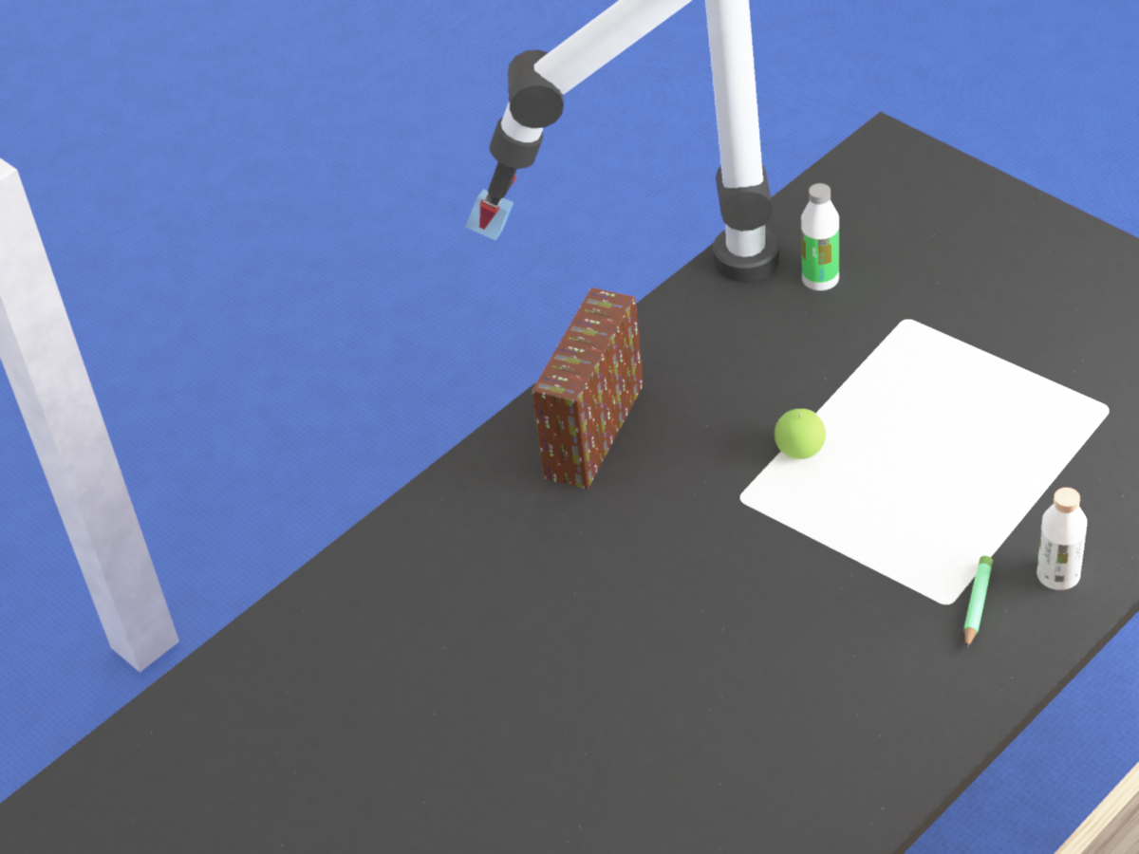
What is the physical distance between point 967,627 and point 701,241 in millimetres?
2041

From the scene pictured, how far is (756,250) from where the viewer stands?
3202mm

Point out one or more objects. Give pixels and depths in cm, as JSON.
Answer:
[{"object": "bottle", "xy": [1062, 541], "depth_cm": 271.5}, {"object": "box", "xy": [588, 387], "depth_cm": 287.2}]

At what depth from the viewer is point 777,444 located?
2.95 meters

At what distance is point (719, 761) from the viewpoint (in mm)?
2648

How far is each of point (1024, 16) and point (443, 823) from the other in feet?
10.13

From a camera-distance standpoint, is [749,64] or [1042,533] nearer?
[1042,533]

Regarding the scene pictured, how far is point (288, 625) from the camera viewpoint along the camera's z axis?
9.349 ft

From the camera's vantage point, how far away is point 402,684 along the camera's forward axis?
9.082 ft

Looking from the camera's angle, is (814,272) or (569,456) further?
(814,272)

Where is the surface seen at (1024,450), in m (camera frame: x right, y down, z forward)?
(0.603, 0.031, 2.947)

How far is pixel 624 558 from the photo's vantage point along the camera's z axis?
287.9 centimetres

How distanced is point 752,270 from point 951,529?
0.54m

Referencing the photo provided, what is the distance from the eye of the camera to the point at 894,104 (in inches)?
193.62

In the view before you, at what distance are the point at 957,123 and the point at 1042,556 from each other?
2.27 m

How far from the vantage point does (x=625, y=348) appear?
298.3cm

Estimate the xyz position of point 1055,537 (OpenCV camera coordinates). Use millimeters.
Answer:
(594, 135, 2715)

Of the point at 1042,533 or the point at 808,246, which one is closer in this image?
the point at 1042,533
